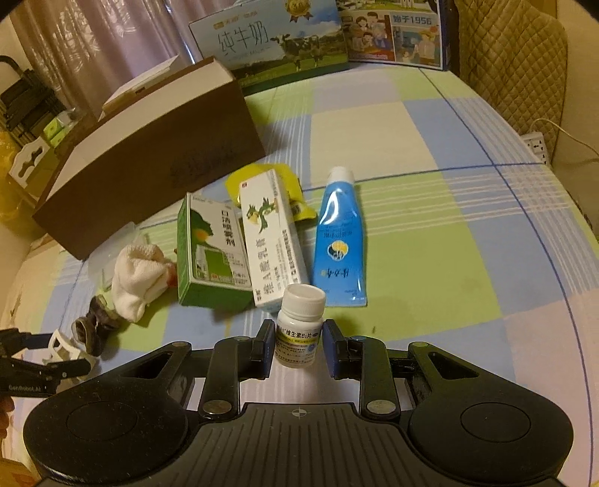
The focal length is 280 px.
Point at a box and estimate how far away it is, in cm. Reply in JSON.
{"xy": [213, 272], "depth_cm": 20.8}
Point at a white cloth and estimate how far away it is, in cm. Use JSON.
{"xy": [144, 272], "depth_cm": 22.3}
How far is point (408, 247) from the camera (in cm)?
23.0
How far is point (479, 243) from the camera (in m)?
0.21
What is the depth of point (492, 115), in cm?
30.7
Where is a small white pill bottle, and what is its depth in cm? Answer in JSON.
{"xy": [302, 308], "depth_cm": 13.2}
